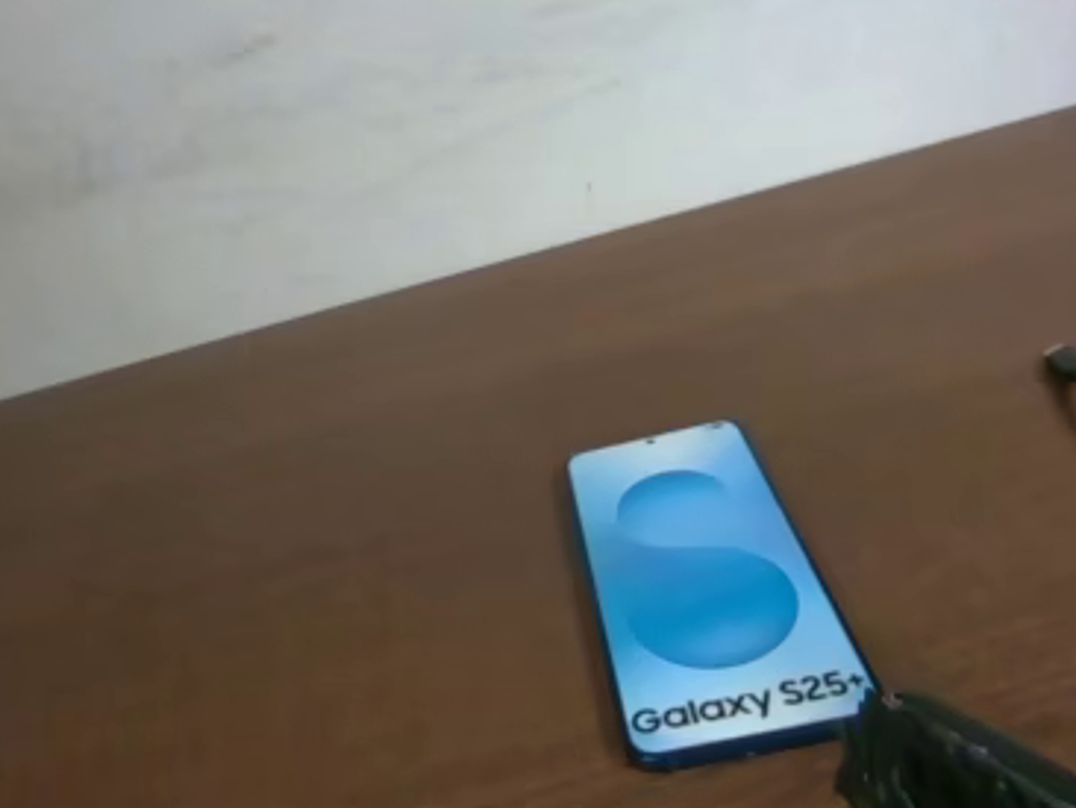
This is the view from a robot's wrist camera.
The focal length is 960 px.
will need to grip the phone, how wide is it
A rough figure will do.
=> 7 centimetres
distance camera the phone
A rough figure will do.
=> 29 centimetres
